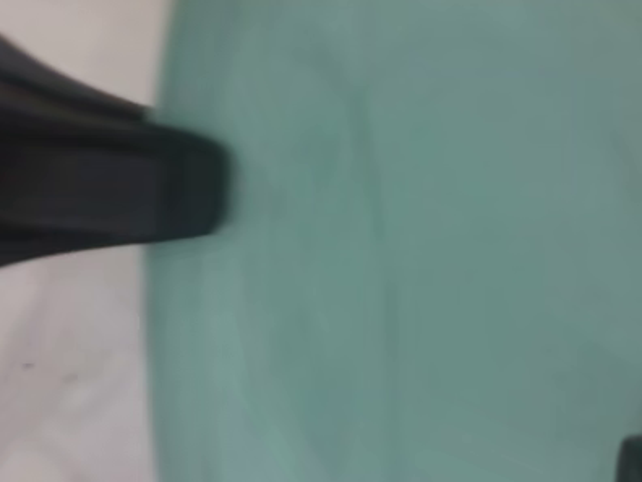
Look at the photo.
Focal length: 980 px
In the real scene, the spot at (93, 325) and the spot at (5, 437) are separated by 8cm, point to point.
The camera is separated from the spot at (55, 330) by 49cm.
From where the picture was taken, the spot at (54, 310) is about 49cm away.
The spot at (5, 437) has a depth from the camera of 49cm.
